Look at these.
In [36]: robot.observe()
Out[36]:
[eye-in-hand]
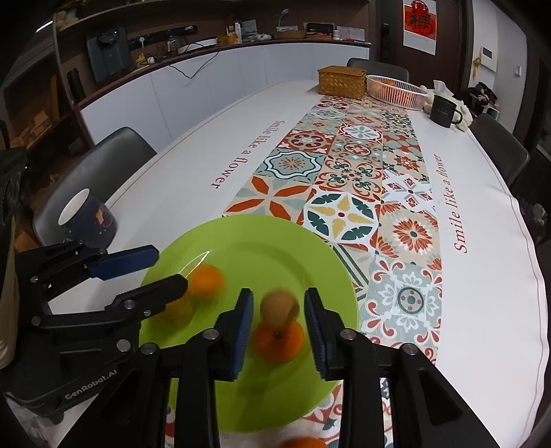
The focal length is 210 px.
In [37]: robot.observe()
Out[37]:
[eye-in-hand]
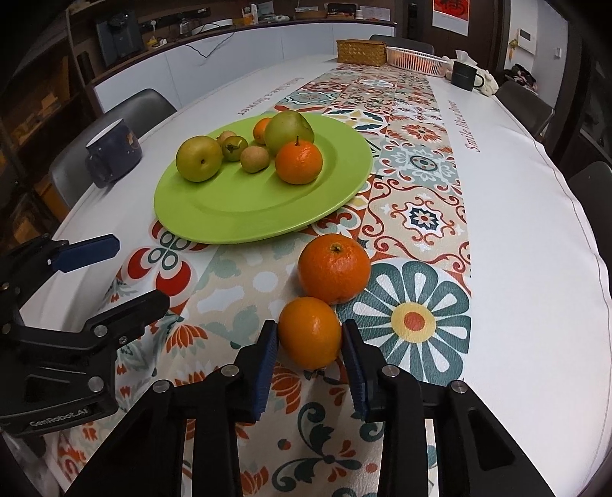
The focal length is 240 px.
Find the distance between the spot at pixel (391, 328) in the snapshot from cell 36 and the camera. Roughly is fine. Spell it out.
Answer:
Seventeen centimetres.
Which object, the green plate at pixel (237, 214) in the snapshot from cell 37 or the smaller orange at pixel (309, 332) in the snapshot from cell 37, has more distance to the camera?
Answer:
The green plate.
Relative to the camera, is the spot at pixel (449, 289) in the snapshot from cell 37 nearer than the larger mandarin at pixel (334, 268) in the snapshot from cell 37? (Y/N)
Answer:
N.
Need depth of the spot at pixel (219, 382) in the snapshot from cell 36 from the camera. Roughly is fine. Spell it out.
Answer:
Fifteen centimetres.
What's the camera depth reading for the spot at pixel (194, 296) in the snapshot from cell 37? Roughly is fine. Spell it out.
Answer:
Fifteen centimetres.
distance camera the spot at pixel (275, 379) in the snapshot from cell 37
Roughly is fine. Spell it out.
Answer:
Twelve centimetres.
